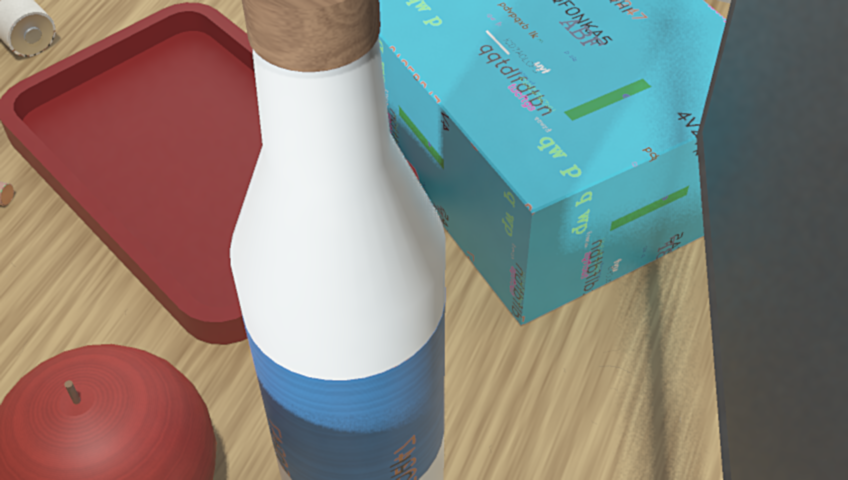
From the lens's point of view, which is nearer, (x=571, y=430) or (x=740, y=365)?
(x=740, y=365)

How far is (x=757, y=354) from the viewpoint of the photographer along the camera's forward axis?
0.250 m

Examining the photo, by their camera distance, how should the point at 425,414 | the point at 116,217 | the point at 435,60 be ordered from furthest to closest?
the point at 116,217 → the point at 435,60 → the point at 425,414

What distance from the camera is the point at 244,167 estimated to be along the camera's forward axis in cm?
51.0

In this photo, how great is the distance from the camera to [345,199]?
0.868ft

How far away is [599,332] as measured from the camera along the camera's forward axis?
1.478 feet

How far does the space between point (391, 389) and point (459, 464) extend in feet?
0.365

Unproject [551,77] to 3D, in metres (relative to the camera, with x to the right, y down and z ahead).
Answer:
(0.052, -0.067, 0.444)

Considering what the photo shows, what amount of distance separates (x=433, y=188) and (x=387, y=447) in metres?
0.170

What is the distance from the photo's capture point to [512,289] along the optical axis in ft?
1.458

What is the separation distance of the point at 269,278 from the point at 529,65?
0.672 feet

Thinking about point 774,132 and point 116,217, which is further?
point 116,217

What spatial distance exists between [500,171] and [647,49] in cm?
9.5

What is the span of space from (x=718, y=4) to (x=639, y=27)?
14.7 cm

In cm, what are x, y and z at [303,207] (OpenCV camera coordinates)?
(-3.0, -0.8, 26.6)

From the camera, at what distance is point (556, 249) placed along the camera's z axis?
425mm

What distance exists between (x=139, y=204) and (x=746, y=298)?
0.312 meters

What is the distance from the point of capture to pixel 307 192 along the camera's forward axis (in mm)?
263

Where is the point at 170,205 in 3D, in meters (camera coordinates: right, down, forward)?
(-0.116, -0.016, 0.495)

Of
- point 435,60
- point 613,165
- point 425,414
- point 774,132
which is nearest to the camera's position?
point 774,132

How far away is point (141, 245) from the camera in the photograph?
46.2 cm

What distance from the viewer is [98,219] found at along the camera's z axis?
472 millimetres
